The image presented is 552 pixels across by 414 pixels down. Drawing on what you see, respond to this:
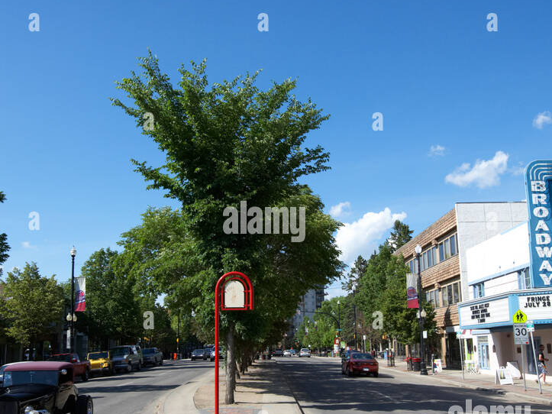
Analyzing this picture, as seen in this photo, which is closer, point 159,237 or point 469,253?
point 159,237

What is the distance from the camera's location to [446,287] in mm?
41995

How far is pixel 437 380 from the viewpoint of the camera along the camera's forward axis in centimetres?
3056

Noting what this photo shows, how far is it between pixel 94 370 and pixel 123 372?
4.03 metres

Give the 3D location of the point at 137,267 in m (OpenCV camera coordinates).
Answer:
(-6.56, 2.88, 24.83)

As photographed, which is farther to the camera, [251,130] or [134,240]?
[134,240]

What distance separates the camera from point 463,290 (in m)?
37.5

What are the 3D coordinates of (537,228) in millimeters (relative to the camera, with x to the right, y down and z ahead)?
(12595, 1093, 25985)

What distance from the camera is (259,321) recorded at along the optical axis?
17.1 metres

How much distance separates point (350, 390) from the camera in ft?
76.0

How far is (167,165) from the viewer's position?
16907 mm

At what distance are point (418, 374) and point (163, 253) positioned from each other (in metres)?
23.0

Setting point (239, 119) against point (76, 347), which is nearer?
point (239, 119)

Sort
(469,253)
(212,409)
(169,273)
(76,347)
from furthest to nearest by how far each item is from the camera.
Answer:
(76,347)
(469,253)
(169,273)
(212,409)

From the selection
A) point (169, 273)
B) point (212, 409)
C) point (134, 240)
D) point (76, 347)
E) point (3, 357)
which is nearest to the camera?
point (212, 409)

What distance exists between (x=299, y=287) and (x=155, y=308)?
3750 cm

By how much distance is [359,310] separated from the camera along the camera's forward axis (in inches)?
2786

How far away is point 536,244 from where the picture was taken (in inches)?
1018

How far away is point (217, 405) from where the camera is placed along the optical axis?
43.5ft

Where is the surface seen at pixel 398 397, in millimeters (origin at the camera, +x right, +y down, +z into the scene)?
(4717, 7372, 20064)

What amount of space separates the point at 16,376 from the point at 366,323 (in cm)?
5251

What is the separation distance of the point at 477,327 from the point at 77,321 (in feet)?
118

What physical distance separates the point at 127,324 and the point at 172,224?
3583 centimetres
